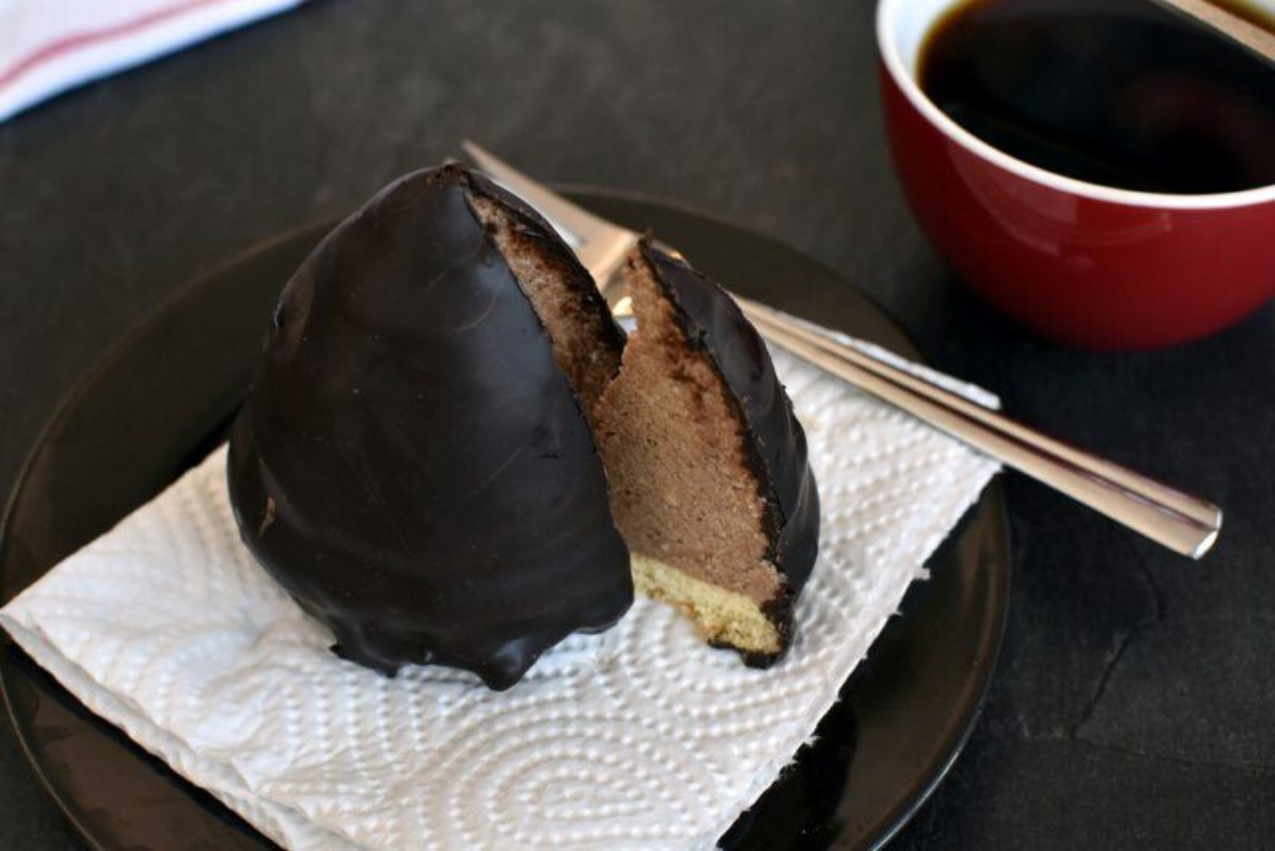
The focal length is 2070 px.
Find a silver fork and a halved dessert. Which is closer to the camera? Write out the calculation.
Silver fork: at (904, 391), depth ~ 39.4 cm
Halved dessert: at (708, 461), depth ~ 34.3 cm
Comparison: 34.3 < 39.4
Answer: halved dessert
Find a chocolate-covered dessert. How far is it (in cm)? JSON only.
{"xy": [512, 443], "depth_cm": 32.5}
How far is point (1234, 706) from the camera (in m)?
0.373
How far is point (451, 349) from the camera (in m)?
0.318
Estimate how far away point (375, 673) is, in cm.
35.6
